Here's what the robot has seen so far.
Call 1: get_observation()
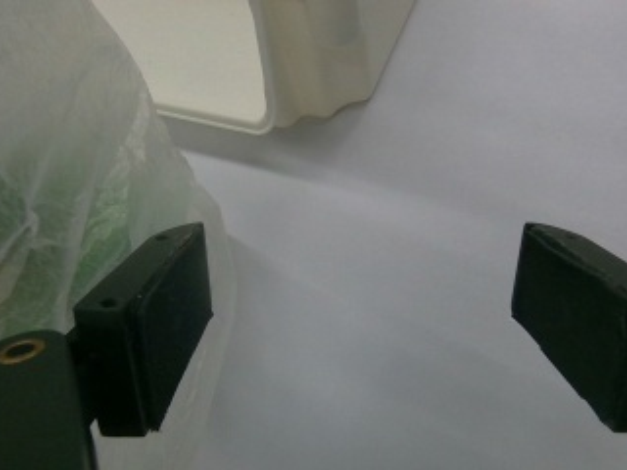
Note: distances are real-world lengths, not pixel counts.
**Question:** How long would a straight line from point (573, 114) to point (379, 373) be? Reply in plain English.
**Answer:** The vector from point (573, 114) to point (379, 373) has a length of 5.6in.

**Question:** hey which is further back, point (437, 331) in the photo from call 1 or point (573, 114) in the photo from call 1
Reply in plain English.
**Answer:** Between point (437, 331) in the photo from call 1 and point (573, 114) in the photo from call 1, the more distant from the lens is point (573, 114) in the photo from call 1.

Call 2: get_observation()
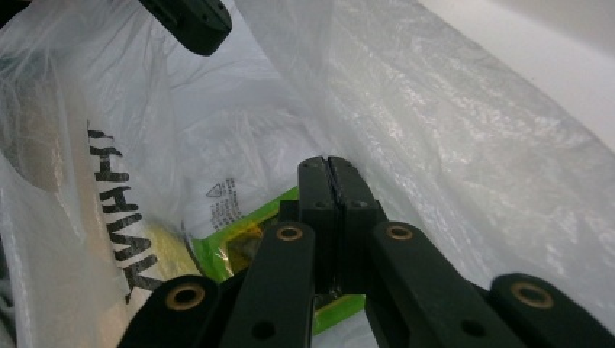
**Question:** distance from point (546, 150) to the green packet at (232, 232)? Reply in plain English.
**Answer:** The Euclidean distance from point (546, 150) to the green packet at (232, 232) measures 10.5in.

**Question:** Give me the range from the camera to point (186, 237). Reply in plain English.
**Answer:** The camera's distance to point (186, 237) comes out to 11.3in.

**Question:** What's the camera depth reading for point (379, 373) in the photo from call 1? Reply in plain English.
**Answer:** The z-distance from the camera to point (379, 373) in the photo from call 1 is 6.2in.

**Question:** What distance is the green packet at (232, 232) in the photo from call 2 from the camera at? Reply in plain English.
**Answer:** The camera's distance to the green packet at (232, 232) in the photo from call 2 comes out to 10.9in.

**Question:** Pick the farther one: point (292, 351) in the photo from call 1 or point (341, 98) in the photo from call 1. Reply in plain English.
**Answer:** Between point (292, 351) in the photo from call 1 and point (341, 98) in the photo from call 1, the object deeper in the scene is point (341, 98) in the photo from call 1.

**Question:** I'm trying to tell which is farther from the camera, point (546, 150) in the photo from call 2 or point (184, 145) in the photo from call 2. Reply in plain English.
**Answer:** Out of point (546, 150) in the photo from call 2 and point (184, 145) in the photo from call 2, the one further from the camera is point (184, 145) in the photo from call 2.

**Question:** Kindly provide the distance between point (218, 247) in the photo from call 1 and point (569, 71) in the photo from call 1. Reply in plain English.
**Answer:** A straight line from point (218, 247) in the photo from call 1 to point (569, 71) in the photo from call 1 would be 7.2in long.

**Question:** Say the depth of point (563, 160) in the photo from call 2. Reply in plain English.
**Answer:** Looking through the camera, point (563, 160) in the photo from call 2 is about 9.7in away.

